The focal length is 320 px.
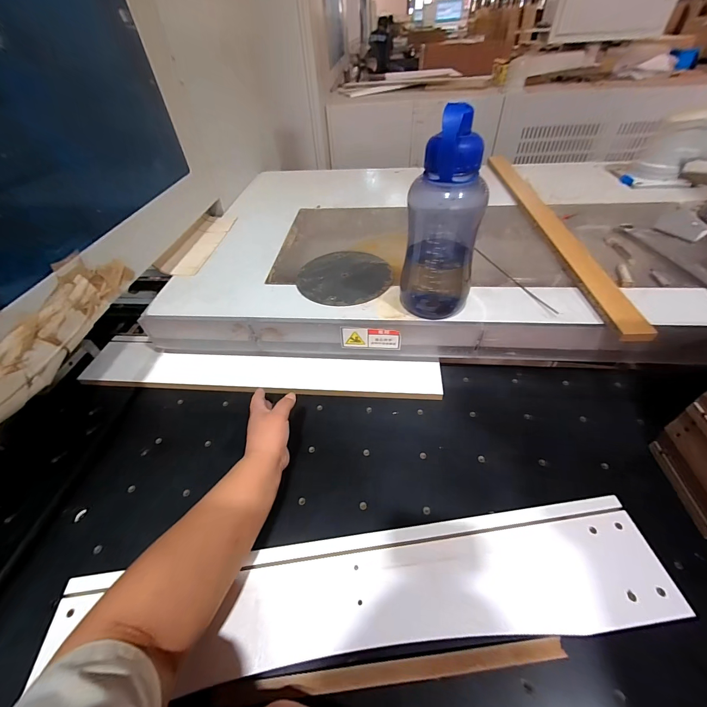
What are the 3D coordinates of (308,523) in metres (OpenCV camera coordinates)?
(-0.058, 0.220, 0.417)

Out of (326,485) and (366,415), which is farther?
(366,415)

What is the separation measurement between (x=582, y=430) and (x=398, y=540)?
0.32 metres

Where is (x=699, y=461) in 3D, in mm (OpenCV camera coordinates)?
(410, 128, 381)

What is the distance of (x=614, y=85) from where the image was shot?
1.79 m

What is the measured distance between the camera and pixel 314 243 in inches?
27.62

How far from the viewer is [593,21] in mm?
1754

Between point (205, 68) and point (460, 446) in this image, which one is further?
point (205, 68)

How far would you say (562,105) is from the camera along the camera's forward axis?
5.830 ft

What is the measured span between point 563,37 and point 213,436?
2.70m

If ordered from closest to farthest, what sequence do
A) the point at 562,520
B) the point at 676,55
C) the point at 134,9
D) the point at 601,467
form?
1. the point at 562,520
2. the point at 601,467
3. the point at 134,9
4. the point at 676,55

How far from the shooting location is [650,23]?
166.6 cm

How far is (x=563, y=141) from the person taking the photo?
5.960 ft

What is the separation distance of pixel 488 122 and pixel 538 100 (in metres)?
0.26

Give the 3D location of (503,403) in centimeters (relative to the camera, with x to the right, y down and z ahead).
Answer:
(24.6, 8.2, 52.6)

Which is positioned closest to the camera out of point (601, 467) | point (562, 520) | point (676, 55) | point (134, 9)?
point (562, 520)

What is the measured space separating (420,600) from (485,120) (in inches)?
88.13

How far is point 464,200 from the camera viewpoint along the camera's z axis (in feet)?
1.34

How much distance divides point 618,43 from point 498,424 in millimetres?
2557

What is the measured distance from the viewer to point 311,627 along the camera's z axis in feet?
1.11

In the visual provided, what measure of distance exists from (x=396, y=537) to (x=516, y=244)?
1.993ft

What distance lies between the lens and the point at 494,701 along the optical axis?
12.07 inches

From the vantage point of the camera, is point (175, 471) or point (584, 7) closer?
point (175, 471)
